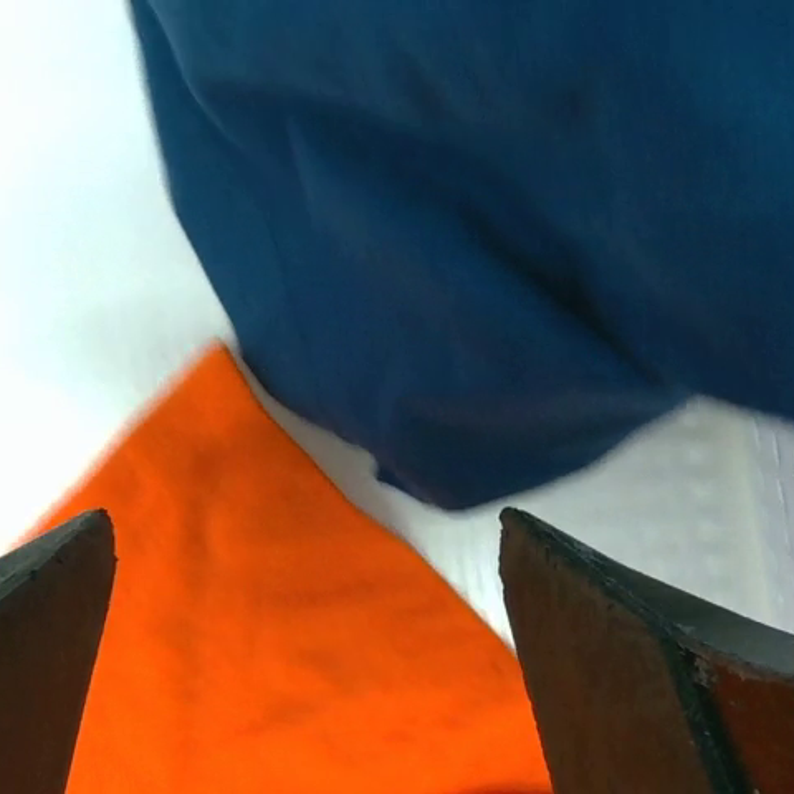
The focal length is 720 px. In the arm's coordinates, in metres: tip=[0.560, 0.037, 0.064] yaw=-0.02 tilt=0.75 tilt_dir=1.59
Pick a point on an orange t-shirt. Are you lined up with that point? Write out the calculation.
Orange t-shirt: at (305, 674)
Where the gripper would land if lowered vertically: (314, 493)
Gap right in the image ≈ -0.003 m
Gap up in the image ≈ -0.051 m
Image right, in the arm's axes = (cos(yaw), sin(yaw)) = (cos(-0.02), sin(-0.02)) = (1.000, -0.020)
Image up, in the arm's axes = (-sin(yaw), cos(yaw)) = (0.020, 1.000)
Move = gap right · image right + gap up · image up = -0.003 · (1.000, -0.020) + (-0.051) · (0.020, 1.000) = (-0.004, -0.051) m
New position = tip + move = (0.560, 0.037) + (-0.004, -0.051) = (0.556, -0.014) m
Distance to move = √((-0.004)² + (-0.051)²) = 0.051 m
Lined up (within 0.02 m)? 0.051 ≥ 0.02, so no
